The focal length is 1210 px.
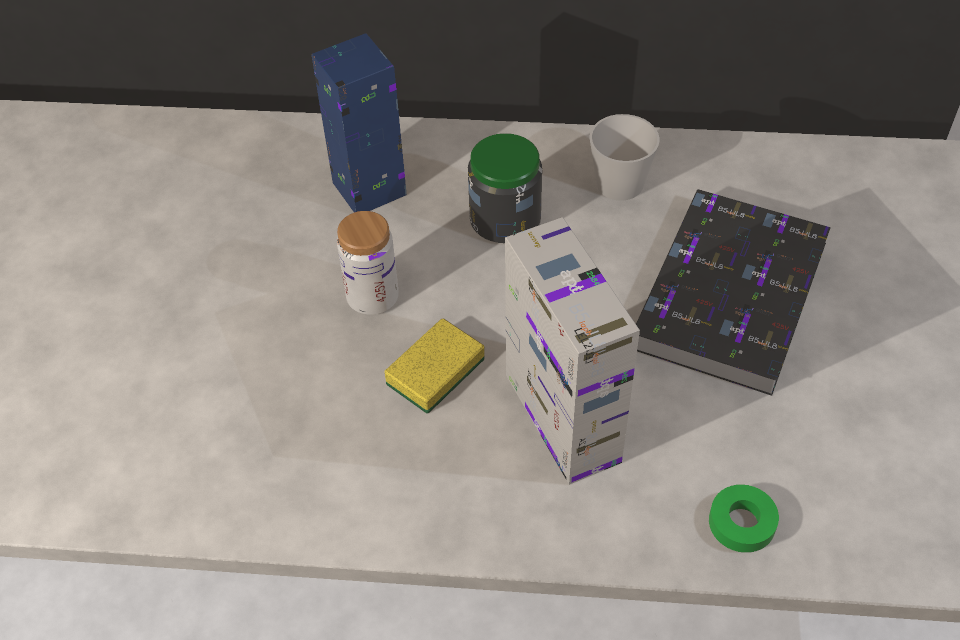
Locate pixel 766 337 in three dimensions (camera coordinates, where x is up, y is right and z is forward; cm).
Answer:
(-2.0, 32.4, 137.0)

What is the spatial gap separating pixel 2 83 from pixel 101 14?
24.7cm

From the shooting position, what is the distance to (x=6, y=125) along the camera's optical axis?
1.657m

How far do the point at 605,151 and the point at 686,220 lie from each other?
151 millimetres

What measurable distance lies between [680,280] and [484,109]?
58.4 centimetres

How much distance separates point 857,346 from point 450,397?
473 millimetres

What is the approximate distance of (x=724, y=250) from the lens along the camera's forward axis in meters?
1.451

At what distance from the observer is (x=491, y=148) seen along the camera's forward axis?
1451 mm

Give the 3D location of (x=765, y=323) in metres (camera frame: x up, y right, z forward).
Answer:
(-0.004, 0.326, 1.382)

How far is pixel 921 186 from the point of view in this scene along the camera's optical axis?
155.0 centimetres

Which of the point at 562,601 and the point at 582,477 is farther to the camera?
the point at 562,601

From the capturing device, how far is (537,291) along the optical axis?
1.157 metres

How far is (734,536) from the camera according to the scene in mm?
1229

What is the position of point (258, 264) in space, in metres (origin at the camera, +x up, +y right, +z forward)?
(0.068, -0.273, 1.493)

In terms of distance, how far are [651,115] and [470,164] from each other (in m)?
0.506

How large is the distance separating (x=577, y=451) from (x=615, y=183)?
415mm

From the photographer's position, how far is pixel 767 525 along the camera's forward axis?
123.6cm

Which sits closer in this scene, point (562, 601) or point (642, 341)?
point (642, 341)

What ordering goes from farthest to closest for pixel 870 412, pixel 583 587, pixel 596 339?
1. pixel 870 412
2. pixel 583 587
3. pixel 596 339

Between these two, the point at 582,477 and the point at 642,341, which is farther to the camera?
the point at 642,341

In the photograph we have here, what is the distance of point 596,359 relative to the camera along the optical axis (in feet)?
3.697

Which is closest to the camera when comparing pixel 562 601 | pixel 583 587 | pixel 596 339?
pixel 596 339

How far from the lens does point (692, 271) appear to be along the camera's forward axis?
143.2cm
